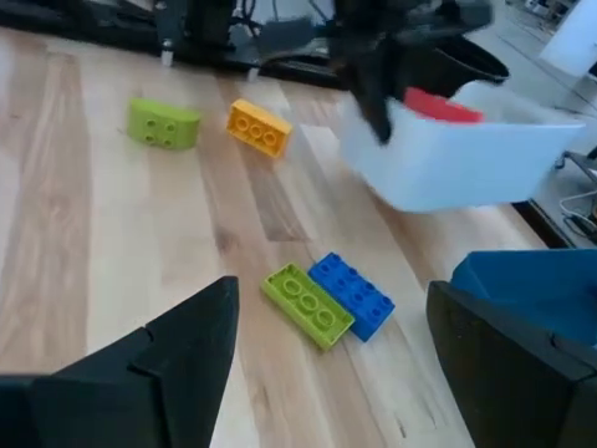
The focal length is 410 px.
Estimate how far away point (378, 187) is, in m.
0.353
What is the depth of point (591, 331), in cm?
39.2
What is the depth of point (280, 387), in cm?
24.9
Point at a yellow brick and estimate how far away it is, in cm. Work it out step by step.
Position in the image: (261, 130)
Edge pixels: (231, 115), (286, 142)
Size in the image = √((286 − 231)² + (142 − 115)²) = 61 px
Actual size ≈ 6.4 cm
Depth = focal length × actual size / size in the image = 410 × 6.4 / 61 = 43.0 cm
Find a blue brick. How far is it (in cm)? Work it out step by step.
Position in the image: (355, 293)
Edge pixels: (315, 265), (381, 325)
Size in the image = √((381 − 315)² + (325 − 265)²) = 89 px
Actual size ≈ 6.4 cm
Depth = focal length × actual size / size in the image = 410 × 6.4 / 89 = 29.5 cm
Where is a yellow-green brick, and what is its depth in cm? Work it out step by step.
Position in the image: (162, 123)
Edge pixels: (129, 117), (196, 133)
Size in the image = √((196 − 129)² + (133 − 117)²) = 69 px
Actual size ≈ 5.8 cm
Depth = focal length × actual size / size in the image = 410 × 5.8 / 69 = 34.5 cm
